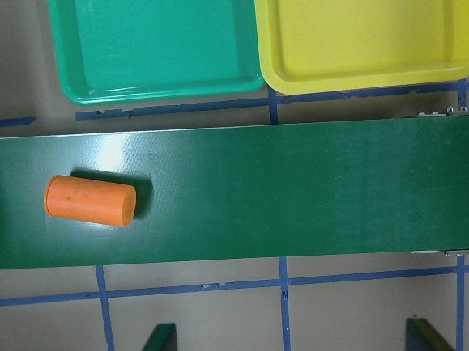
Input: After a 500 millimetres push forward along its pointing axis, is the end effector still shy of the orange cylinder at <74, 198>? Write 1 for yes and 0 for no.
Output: 0
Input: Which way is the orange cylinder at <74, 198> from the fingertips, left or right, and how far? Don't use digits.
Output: Left two hundred nine millimetres
